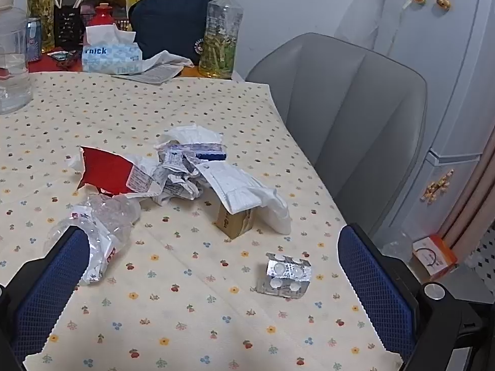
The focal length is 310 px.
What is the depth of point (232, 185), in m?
0.30
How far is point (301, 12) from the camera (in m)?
1.13
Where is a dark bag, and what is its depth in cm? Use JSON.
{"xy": [170, 18], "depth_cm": 73.5}
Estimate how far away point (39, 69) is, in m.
0.68
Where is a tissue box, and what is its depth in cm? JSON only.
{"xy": [110, 57], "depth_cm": 64.3}
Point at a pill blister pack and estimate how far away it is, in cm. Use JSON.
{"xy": [286, 274], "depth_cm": 24.4}
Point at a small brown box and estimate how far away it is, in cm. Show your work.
Location: (235, 221)
Edge pixels: (216, 219), (252, 226)
Span in pixels = √((252 − 216)² + (226 − 219)²) = 37 px
Actual span ≈ 3.9 cm
Depth = focal length × actual span / span in pixels = 310 × 3.9 / 37 = 32.7 cm
